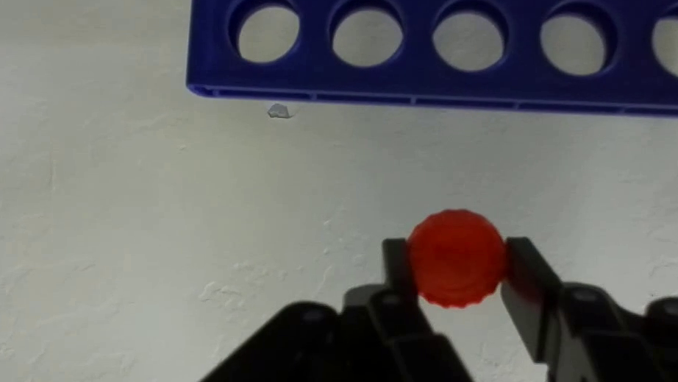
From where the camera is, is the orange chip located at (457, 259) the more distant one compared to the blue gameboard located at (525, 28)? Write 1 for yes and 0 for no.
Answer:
0
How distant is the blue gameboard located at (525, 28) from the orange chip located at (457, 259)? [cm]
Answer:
8.1
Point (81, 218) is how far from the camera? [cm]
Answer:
31.7
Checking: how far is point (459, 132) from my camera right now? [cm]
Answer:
32.9
